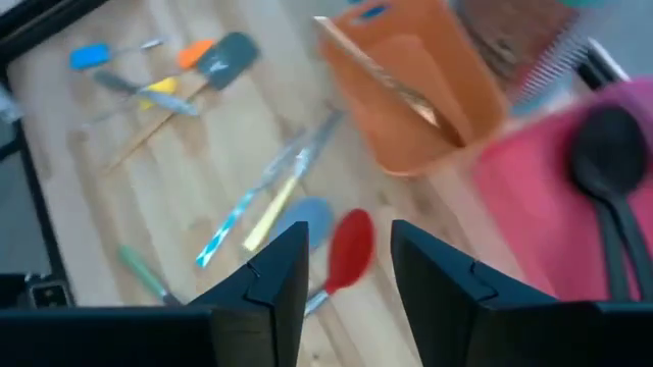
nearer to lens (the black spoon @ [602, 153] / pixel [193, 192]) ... the black spoon @ [602, 153]
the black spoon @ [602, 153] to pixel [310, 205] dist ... 13 inches
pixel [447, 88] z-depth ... 16 inches
